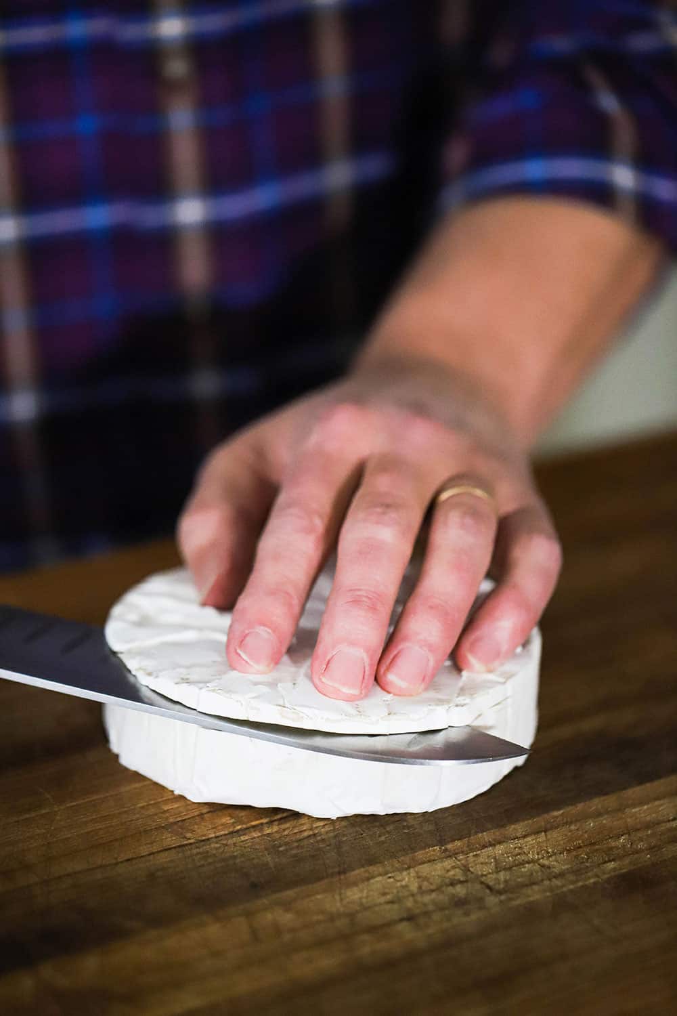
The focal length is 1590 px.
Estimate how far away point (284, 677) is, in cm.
45.4
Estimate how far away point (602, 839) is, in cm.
44.0
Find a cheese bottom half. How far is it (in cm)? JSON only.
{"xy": [314, 771], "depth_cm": 44.2}
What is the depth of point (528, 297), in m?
0.610
